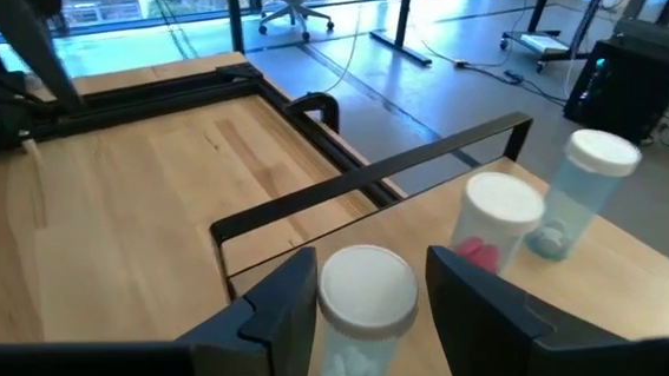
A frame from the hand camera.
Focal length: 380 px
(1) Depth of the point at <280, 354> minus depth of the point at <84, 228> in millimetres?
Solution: -321 millimetres
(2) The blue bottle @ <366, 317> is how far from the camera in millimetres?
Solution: 91 millimetres
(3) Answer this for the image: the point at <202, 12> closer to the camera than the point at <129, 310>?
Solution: No
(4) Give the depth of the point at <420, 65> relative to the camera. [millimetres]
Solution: 2979 millimetres
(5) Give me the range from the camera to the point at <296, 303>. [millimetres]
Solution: 76 millimetres
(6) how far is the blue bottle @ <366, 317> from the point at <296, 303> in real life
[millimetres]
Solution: 23 millimetres
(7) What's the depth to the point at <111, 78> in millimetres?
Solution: 620 millimetres
